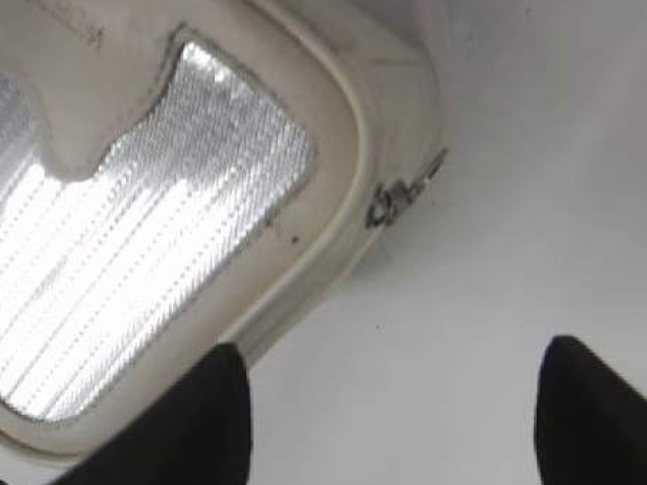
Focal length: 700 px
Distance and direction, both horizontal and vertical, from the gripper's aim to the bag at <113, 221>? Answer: Left: 6.8 cm, up: 0.8 cm.
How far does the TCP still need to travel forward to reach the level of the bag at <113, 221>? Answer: 6.5 cm.
